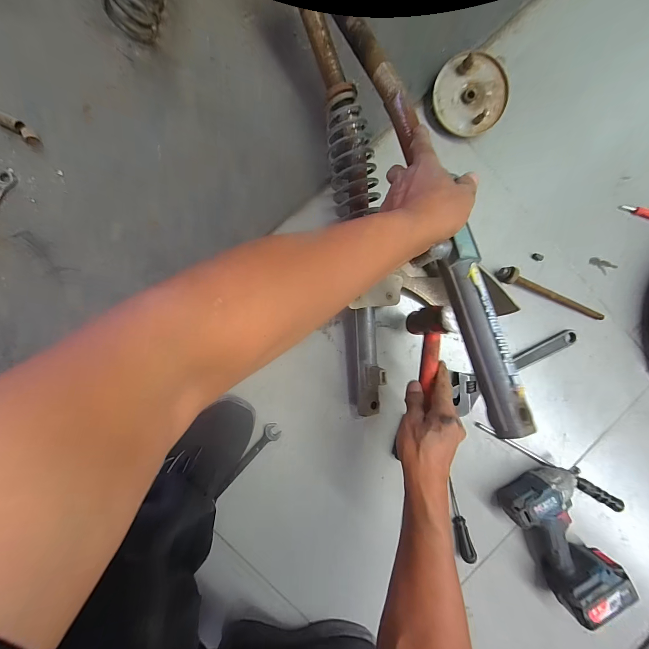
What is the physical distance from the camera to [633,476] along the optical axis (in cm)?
60.3

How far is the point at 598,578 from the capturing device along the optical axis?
1.658 feet

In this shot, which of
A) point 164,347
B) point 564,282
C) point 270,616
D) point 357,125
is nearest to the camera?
point 164,347

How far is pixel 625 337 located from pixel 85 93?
1.07 m

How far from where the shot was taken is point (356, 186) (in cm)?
46.9

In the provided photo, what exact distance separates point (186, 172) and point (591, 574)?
97.8 cm

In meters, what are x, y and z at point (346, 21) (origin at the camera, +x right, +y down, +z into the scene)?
(0.030, -0.416, 0.403)

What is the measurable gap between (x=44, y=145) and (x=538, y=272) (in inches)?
35.02

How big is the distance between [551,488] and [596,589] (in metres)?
0.19

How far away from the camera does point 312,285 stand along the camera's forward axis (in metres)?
0.19

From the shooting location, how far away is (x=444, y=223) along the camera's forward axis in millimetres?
268

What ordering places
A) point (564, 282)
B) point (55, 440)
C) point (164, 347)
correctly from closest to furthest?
point (55, 440), point (164, 347), point (564, 282)

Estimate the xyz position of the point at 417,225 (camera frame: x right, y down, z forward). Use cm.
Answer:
(7.8, -8.3, 24.6)

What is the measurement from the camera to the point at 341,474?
0.52 meters

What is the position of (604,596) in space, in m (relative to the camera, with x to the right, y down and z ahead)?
(0.478, 0.465, 0.500)

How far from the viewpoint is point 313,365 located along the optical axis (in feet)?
1.71

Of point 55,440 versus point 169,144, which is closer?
point 55,440

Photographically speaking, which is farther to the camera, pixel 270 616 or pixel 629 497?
pixel 629 497

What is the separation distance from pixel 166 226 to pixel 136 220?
0.04 m

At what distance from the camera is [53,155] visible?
471 millimetres

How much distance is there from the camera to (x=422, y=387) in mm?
423

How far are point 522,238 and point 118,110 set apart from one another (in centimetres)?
74.1

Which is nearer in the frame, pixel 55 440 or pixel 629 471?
pixel 55 440
